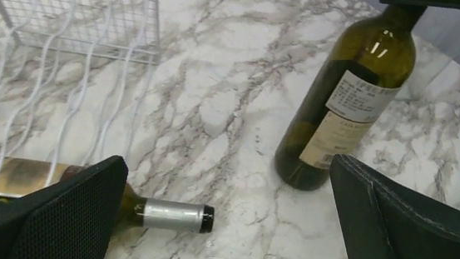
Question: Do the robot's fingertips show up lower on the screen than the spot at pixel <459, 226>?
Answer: nope

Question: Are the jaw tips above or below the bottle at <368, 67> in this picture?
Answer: below

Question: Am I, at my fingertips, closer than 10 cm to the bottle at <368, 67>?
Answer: nope

